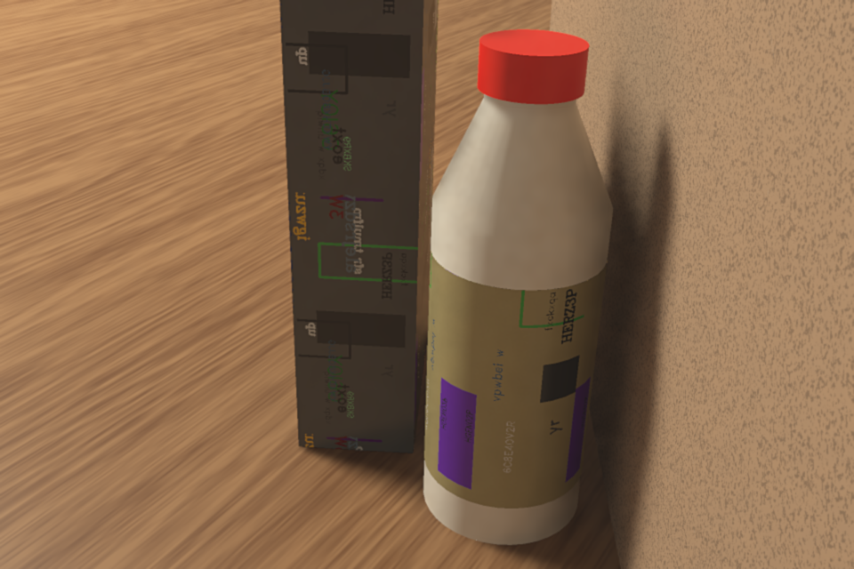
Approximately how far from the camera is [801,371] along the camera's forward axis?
6.34 inches

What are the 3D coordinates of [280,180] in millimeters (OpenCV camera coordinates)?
(-88, -63, 596)

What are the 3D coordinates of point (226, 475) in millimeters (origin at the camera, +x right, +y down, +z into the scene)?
(-70, 67, 346)

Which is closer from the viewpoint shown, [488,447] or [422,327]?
[488,447]

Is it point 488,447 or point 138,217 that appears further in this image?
point 138,217

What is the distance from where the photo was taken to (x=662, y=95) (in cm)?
27.5

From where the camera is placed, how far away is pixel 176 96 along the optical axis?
0.743 metres

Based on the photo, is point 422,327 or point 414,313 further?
point 422,327

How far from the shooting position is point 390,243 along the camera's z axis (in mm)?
321

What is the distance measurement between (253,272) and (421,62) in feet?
0.719

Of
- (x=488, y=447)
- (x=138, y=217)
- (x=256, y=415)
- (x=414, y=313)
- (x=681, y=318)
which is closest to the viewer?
(x=681, y=318)

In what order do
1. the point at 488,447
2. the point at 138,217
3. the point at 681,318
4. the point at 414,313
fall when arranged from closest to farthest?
the point at 681,318 < the point at 488,447 < the point at 414,313 < the point at 138,217

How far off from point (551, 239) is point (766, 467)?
10.7 cm

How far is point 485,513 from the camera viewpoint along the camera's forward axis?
12.35 inches

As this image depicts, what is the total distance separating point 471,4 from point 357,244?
0.808 metres

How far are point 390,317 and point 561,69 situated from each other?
0.111 meters

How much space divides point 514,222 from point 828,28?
0.403 ft

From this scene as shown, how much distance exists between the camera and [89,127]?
0.675 m

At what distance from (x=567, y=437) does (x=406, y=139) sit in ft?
0.345

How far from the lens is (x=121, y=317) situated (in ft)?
1.454

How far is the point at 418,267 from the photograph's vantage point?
330mm

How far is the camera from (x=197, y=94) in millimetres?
749

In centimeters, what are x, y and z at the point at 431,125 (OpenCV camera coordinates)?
(0.2, -6.0, 37.2)
